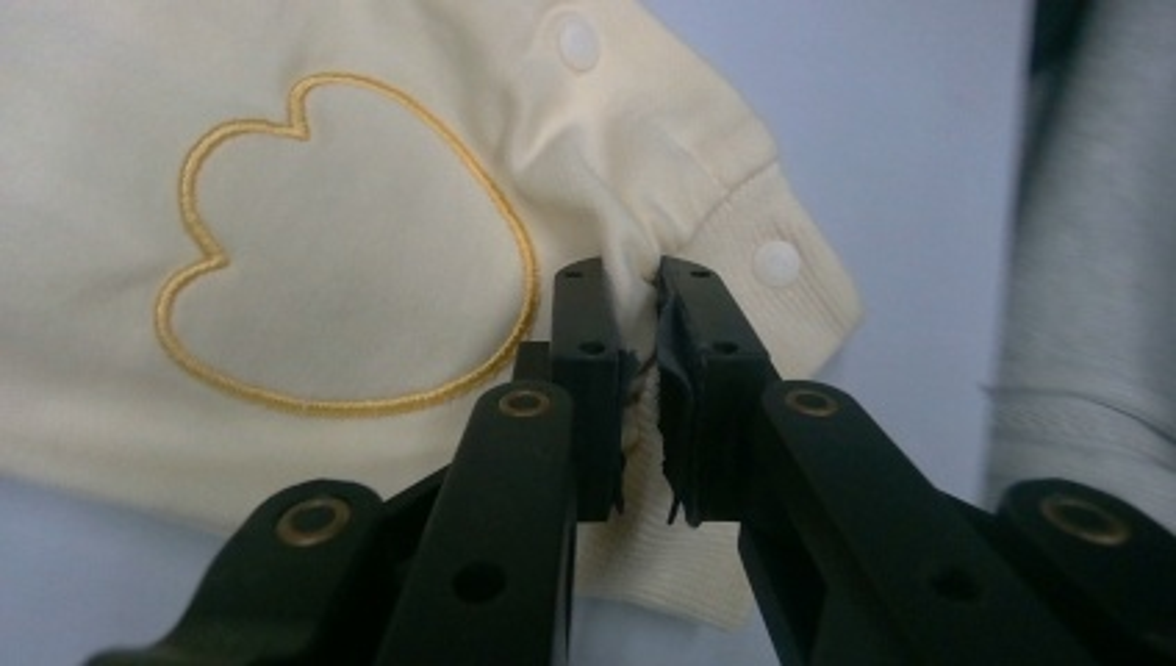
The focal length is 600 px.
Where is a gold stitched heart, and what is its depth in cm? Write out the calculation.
Pixel: (381, 406)
Endpoints: (181, 215), (535, 283)
Apparent size = √((535 − 181)² + (283 − 215)²) = 360 px
Real size ≈ 5.7 cm
Distance from the camera = focal length × real size ÷ apparent size = 600 × 5.7 ÷ 360 = 9.5 cm
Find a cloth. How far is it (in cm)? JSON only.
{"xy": [312, 181], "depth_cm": 9.9}
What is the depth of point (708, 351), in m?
0.08
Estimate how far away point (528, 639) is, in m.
0.05
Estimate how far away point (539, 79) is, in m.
0.11
